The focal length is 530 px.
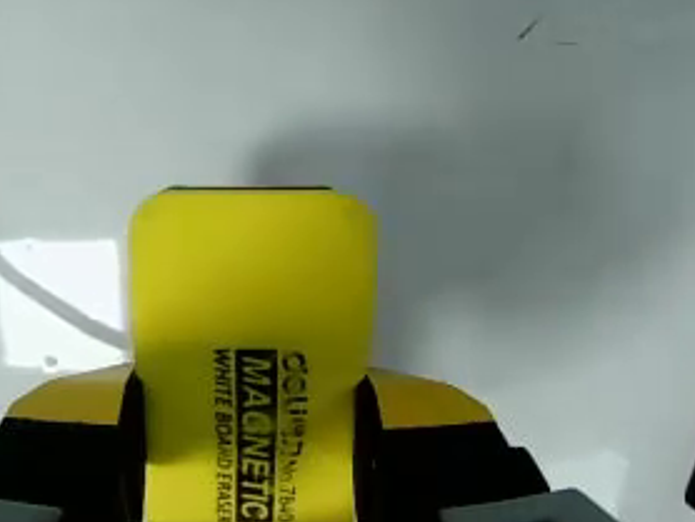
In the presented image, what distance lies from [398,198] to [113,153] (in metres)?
0.094

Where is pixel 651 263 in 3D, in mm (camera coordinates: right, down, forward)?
(124, 8, 190)

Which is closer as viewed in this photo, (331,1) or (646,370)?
(331,1)

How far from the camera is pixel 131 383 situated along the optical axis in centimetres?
9.1

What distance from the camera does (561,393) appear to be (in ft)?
0.629

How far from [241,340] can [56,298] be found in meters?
0.102

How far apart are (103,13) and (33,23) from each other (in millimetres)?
27

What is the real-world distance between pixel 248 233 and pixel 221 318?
0.054 ft

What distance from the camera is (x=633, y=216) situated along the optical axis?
185 mm

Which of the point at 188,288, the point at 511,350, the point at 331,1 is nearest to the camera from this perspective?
the point at 188,288

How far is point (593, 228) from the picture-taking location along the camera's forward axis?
0.183 metres

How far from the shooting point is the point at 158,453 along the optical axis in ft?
0.316

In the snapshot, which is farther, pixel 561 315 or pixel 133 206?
pixel 561 315

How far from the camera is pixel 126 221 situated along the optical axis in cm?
16.0

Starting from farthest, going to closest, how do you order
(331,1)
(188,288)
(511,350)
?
(511,350)
(331,1)
(188,288)

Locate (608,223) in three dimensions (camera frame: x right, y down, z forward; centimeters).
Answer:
(10.0, -0.9, 18.4)

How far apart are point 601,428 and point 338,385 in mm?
155

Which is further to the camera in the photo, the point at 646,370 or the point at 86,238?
the point at 646,370

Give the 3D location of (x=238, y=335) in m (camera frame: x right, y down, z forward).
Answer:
(-0.019, 0.014, 0.095)

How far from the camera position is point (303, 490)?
0.338ft

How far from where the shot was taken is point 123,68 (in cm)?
15.2

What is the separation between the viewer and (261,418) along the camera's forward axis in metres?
0.099

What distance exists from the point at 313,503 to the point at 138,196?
0.110 m
